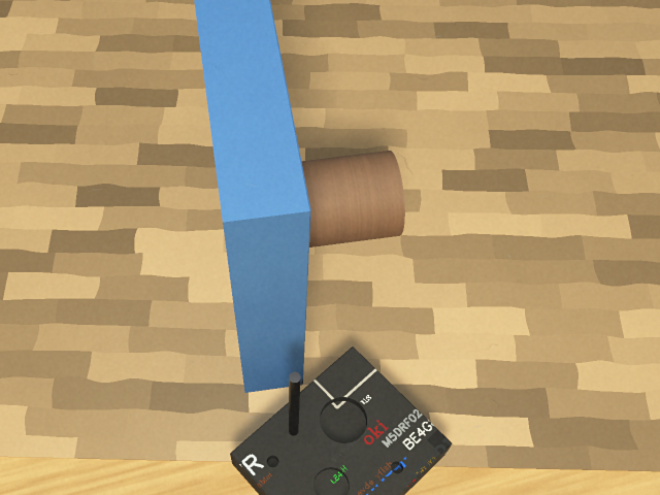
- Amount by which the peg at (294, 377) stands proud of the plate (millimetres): 68 mm
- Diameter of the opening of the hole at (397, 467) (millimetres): 5 mm
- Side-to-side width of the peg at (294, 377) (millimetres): 4 mm
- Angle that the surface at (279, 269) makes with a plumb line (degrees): 0 deg
